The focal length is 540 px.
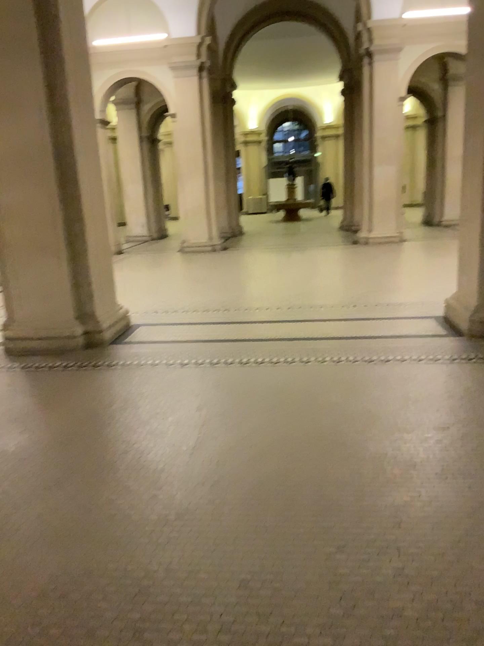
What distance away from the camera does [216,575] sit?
1953 millimetres

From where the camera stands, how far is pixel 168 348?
4.87 m

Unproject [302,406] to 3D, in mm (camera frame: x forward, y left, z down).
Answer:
(3484, -400, 586)

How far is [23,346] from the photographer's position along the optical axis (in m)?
4.97

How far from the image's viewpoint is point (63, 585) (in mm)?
1942

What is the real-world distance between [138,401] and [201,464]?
1.04m

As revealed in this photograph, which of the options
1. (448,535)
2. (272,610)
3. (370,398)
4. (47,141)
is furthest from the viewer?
(47,141)

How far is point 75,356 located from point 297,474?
9.31ft

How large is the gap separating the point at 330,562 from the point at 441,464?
96cm

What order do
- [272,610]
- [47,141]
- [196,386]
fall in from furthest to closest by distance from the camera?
[47,141] > [196,386] > [272,610]

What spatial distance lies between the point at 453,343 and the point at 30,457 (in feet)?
11.7

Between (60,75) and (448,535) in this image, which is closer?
(448,535)

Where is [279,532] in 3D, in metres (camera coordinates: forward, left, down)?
(2.19, -0.16, 0.88)

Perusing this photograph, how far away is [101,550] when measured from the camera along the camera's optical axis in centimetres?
213

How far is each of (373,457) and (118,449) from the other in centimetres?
138

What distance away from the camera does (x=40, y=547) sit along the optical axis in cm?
217

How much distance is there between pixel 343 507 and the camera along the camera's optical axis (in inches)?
92.2

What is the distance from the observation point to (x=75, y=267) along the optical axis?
16.1ft

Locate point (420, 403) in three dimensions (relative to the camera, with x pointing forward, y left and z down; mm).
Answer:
(3441, -1155, 563)

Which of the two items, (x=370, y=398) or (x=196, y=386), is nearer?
(x=370, y=398)

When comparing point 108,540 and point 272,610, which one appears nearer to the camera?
point 272,610

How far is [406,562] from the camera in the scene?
6.48 ft

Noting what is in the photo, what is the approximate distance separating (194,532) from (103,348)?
3.03 meters
